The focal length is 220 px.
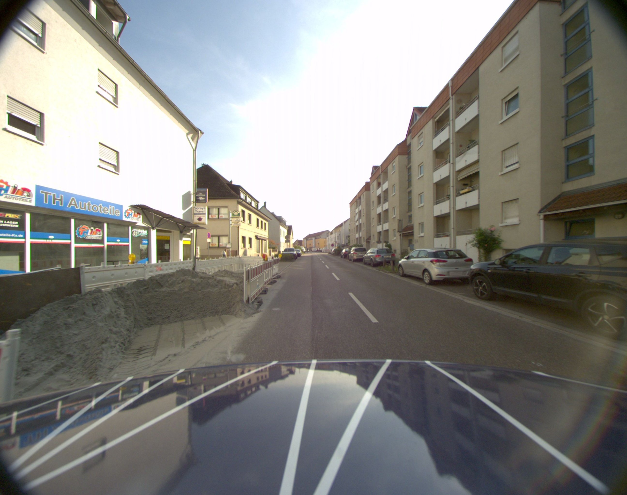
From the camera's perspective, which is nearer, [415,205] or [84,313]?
[84,313]

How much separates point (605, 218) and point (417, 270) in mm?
7061

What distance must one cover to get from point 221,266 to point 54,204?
210 inches

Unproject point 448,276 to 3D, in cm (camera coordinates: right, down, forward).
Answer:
(494, 99, 815)

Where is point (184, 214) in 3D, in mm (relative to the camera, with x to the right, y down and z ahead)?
(-8021, -2219, 13586)

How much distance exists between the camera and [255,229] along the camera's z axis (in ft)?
104

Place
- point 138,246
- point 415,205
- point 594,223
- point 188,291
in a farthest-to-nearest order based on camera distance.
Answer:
point 415,205 → point 138,246 → point 594,223 → point 188,291

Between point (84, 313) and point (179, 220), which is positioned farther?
point (179, 220)

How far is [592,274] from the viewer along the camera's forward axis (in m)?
3.72

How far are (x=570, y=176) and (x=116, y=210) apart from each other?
767 inches

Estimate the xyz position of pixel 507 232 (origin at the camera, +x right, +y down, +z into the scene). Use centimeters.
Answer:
(1006, -91, 1151)

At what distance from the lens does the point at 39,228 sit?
10162 millimetres

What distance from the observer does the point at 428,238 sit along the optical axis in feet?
63.1

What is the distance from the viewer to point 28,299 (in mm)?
3261

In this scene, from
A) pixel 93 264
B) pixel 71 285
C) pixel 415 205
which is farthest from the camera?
pixel 415 205

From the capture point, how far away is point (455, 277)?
811cm

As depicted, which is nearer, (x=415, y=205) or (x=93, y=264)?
(x=93, y=264)

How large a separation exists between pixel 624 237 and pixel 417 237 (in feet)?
44.1

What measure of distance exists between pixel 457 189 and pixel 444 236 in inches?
140

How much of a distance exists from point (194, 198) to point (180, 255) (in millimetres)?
3929

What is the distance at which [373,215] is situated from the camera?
3610 centimetres

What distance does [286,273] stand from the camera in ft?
49.1

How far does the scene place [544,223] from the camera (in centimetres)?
980
